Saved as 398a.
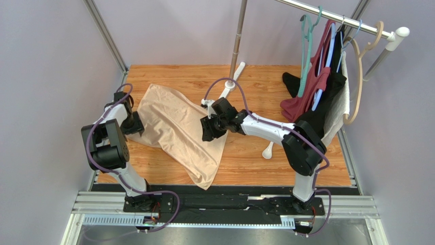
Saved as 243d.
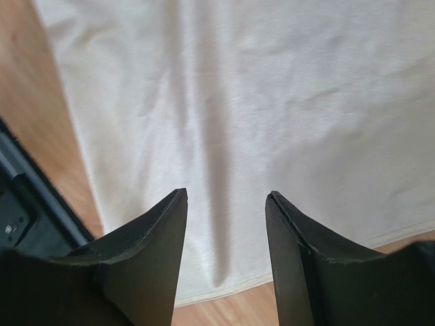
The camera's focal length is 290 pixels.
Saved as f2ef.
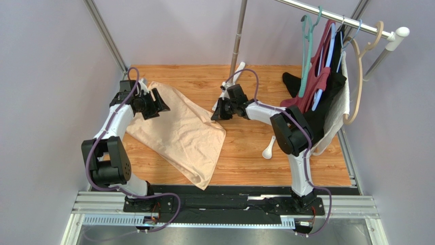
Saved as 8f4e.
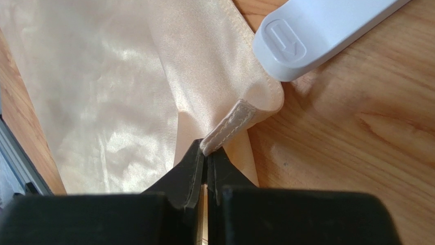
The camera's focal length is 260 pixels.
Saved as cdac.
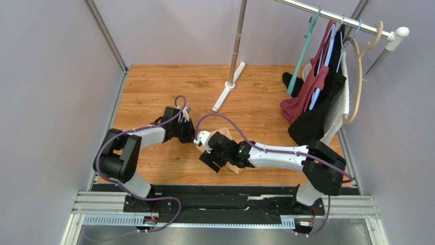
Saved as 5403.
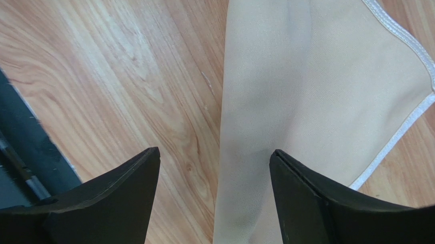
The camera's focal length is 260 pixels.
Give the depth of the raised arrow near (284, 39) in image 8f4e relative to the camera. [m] 0.11
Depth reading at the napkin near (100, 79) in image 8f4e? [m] 0.25
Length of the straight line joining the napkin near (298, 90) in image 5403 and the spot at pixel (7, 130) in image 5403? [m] 0.21
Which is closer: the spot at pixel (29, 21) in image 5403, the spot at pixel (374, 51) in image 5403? spot at pixel (29, 21) in image 5403
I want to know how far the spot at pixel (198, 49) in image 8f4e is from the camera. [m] 0.17
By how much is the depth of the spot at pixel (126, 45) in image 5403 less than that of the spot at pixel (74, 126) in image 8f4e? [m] 0.14
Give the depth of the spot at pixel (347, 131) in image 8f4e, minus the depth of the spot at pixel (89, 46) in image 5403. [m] -0.04
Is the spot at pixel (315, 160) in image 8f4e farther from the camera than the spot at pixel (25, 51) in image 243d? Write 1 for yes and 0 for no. 0
